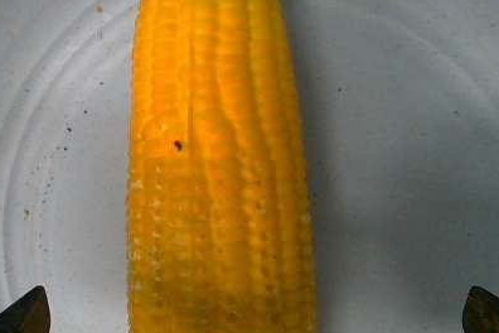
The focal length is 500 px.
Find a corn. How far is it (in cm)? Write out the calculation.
Position in the image: (221, 275)
Edge pixels: (127, 225), (309, 218)
Span in pixels = √((309 - 127)² + (225 - 218)²) = 182 px
Physical span ≈ 4.4 cm
Distance from the camera = focal length × physical span / span in pixels = 500 × 4.4 / 182 = 12.1 cm
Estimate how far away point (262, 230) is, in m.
0.113
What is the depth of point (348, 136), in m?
0.149
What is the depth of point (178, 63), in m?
0.115
